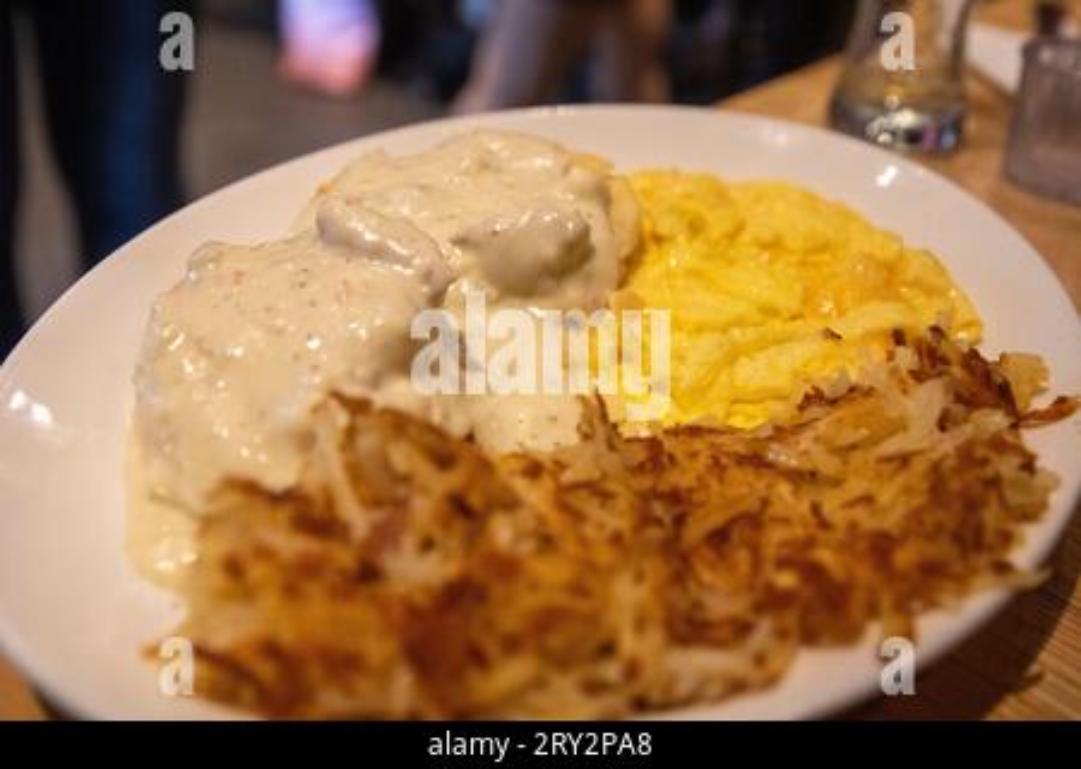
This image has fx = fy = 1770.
Point (411, 479) has a depth from the camera of 41.9 cm.
The scrambled egg has a depth from the camera of 54.8 cm.
The golden brown hash brown @ (613, 553) has a depth from the camera of 41.1 cm.
Point (438, 392) has a depth from the camera of 47.7 cm.
Point (162, 270) has a depth from the camera of 53.5 cm.
Point (399, 597) has a depth from the camera of 39.7 cm.
